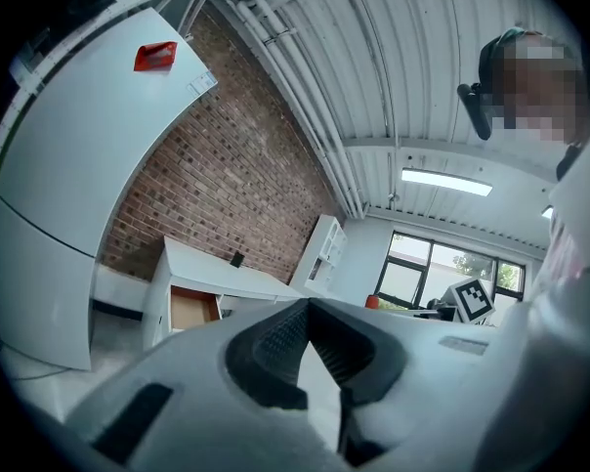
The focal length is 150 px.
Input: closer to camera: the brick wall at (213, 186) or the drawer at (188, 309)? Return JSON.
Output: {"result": "drawer"}
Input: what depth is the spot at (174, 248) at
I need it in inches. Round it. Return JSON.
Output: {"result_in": 33}
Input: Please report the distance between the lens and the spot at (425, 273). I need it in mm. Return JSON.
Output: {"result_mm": 2430}
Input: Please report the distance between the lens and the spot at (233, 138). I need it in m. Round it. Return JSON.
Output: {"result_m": 1.10}
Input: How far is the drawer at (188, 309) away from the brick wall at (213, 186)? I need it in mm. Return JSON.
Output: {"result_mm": 928}
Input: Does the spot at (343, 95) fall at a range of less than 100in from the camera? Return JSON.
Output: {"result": true}
